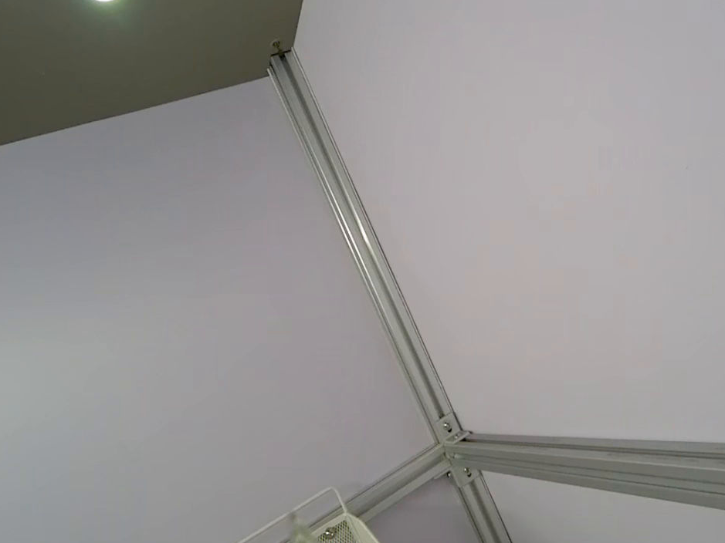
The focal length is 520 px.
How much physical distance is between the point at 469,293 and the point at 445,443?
0.23 metres

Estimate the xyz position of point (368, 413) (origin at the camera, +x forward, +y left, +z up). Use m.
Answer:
(0.673, -0.011, -0.176)

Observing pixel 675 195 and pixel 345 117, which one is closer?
pixel 675 195

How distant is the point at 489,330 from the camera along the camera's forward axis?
53.6 centimetres

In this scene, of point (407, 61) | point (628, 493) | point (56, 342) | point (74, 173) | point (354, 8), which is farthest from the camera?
point (74, 173)

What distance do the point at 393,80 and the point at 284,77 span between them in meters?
0.24

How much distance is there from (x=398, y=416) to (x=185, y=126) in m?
0.44

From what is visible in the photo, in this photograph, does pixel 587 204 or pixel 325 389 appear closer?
pixel 587 204

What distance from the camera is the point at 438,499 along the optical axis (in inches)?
26.49

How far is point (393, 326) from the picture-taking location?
69.8cm

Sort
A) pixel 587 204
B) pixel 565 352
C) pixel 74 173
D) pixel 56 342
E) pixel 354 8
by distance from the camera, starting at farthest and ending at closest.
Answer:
pixel 74 173
pixel 56 342
pixel 354 8
pixel 565 352
pixel 587 204

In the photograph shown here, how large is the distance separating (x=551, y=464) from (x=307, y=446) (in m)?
0.30

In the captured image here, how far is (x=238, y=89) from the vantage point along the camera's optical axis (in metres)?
0.74

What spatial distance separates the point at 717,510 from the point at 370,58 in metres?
0.49

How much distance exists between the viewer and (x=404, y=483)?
25.81 inches

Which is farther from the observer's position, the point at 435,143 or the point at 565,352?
the point at 435,143

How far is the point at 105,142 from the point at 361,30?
33.7 cm

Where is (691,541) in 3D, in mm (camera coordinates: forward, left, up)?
(369, -259, -197)

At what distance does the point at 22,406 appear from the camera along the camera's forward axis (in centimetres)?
57.6

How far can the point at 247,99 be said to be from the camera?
0.74 metres

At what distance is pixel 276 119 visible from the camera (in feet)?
2.43

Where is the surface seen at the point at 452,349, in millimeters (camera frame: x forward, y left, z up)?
(625, -113, -90)

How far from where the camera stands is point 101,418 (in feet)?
1.94
